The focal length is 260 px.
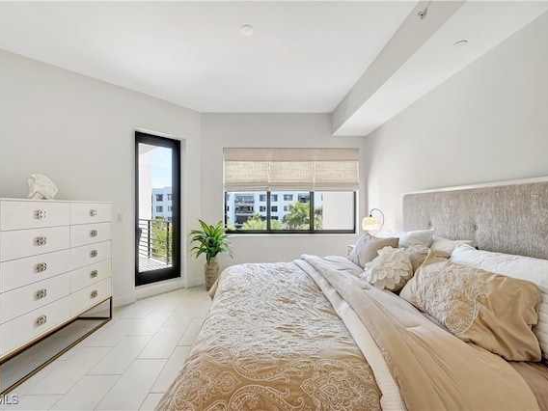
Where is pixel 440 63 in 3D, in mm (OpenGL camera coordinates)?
(1257, 1082, -2075)

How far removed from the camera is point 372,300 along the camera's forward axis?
4.56 feet

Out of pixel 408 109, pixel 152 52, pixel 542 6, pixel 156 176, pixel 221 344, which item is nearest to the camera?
pixel 221 344

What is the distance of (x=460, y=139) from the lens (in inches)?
88.4

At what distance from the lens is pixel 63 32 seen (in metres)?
2.10

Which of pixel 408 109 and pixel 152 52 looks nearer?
pixel 152 52

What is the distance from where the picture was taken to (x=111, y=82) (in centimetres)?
303

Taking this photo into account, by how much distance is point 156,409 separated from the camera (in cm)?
91

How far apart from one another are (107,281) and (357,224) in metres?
3.57

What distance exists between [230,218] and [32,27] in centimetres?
302

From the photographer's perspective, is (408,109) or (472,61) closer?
(472,61)

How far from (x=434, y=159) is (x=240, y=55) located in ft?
6.88

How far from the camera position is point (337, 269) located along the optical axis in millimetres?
2239

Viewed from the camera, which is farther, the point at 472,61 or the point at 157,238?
the point at 157,238

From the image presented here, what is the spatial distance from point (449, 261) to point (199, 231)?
10.4ft

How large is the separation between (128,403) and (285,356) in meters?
1.22

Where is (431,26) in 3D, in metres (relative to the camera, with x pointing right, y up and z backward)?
(0.99, 1.13, -1.72)

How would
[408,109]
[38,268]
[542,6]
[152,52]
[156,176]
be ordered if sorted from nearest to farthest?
[542,6] < [38,268] < [152,52] < [408,109] < [156,176]

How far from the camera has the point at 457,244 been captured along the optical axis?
1.90 metres

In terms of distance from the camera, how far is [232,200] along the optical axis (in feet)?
14.0

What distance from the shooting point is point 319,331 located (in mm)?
1278

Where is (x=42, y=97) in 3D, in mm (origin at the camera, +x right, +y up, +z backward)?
(-2333, 1085, -2533)

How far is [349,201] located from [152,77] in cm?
335
